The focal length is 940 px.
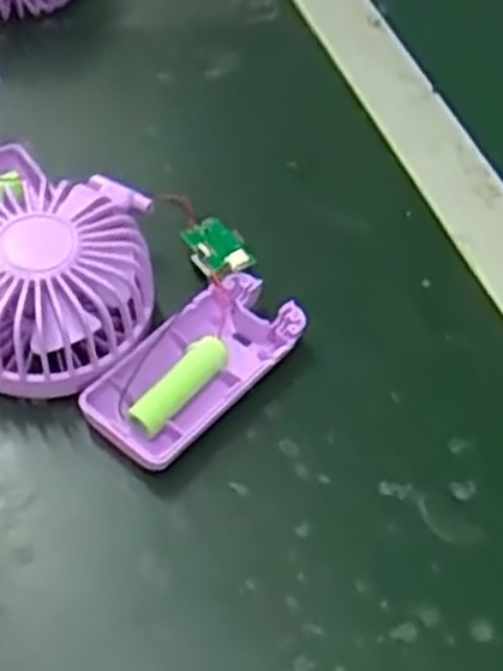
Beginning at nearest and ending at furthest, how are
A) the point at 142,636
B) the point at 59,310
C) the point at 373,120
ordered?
the point at 142,636, the point at 59,310, the point at 373,120

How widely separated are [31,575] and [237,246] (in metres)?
0.165

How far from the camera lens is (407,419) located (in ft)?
1.254

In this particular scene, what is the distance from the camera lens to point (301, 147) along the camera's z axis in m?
0.475

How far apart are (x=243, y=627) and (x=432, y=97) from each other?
0.301 m

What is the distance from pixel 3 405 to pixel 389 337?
0.537ft

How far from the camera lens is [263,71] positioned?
1.693 ft

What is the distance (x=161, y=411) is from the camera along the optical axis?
0.364 meters

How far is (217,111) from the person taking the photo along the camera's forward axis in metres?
0.493

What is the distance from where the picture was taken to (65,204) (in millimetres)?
375

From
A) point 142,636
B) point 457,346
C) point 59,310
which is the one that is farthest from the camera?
point 457,346

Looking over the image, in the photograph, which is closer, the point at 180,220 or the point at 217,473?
the point at 217,473

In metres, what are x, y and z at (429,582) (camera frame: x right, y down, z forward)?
(0.064, 0.089, 0.337)

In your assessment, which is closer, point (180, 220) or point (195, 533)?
point (195, 533)

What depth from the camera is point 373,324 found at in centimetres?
41.0

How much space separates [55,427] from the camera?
1.228ft

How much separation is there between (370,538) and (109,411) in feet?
0.358

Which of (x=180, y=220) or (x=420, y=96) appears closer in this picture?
(x=180, y=220)

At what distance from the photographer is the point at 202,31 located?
53.6 cm

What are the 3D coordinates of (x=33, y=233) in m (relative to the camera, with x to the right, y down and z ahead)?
(-0.085, -0.039, 0.369)

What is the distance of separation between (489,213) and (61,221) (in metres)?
0.206

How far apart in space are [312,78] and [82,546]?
28.9 centimetres

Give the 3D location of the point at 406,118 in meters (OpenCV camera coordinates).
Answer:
(0.078, -0.109, 0.488)
